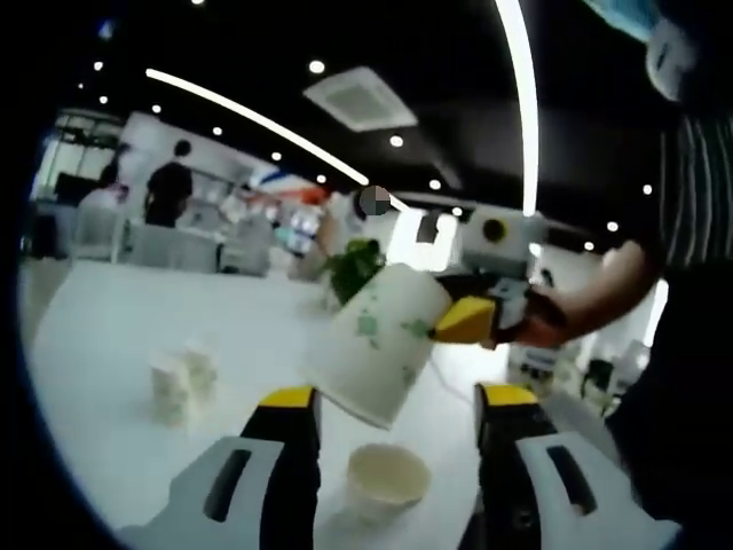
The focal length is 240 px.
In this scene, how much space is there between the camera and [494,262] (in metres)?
0.227

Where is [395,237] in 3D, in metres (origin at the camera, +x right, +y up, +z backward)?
(0.090, 1.136, -6.197)

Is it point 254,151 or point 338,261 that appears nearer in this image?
point 338,261

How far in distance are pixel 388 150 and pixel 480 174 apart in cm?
160.4

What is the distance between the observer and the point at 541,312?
8.30 inches

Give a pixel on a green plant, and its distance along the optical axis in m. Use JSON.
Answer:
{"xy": [353, 267], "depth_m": 0.869}

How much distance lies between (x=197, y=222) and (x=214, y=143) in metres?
1.628

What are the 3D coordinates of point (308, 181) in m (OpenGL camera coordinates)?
(-2.081, 2.502, -5.470)

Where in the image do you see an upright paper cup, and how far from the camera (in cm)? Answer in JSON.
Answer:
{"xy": [387, 479], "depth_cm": 15.7}

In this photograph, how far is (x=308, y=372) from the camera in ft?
0.386

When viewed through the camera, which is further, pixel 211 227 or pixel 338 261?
pixel 211 227

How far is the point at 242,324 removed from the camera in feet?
1.844

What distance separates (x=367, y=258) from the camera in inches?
34.91

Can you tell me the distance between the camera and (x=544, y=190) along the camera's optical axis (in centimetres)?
330.6

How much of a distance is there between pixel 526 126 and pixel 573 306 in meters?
2.442

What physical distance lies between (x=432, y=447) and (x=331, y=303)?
30.26 inches

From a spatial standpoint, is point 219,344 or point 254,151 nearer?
point 219,344

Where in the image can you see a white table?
(103, 332)

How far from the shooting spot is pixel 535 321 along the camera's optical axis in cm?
22.9

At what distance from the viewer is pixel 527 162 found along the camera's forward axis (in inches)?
95.03
